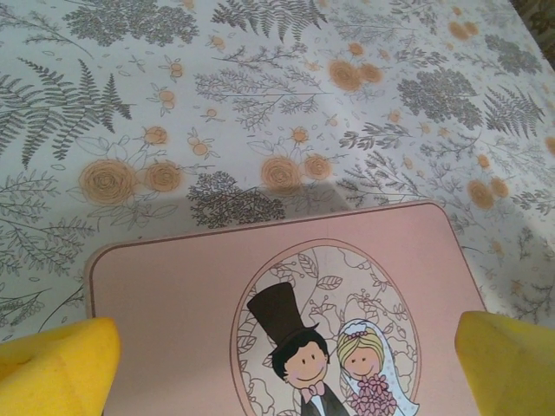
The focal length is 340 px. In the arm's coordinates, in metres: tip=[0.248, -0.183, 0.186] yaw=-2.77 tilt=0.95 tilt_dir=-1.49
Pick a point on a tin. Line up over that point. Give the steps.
Tin: at (173, 295)
Spot straight below the gripper: (223, 349)
Error right in the image ≈ -0.027 m
Error up in the image ≈ 0.025 m
Image right, in the arm's axes = (cos(yaw), sin(yaw)) = (cos(-2.77), sin(-2.77)) = (-0.932, -0.363)
Image up, in the arm's axes = (-sin(yaw), cos(yaw)) = (0.363, -0.932)
Move = error right * image right + error up * image up = -0.027 * (-0.932, -0.363) + 0.025 * (0.363, -0.932) = (0.034, -0.013) m
Target = tip + move = (0.248, -0.183) + (0.034, -0.013) = (0.282, -0.196) m
Length of the move = sqrt(0.034^2 + (-0.013)^2) = 0.036 m
Lined up to begin with (within 0.02 m)? 0.036 >= 0.02, so no
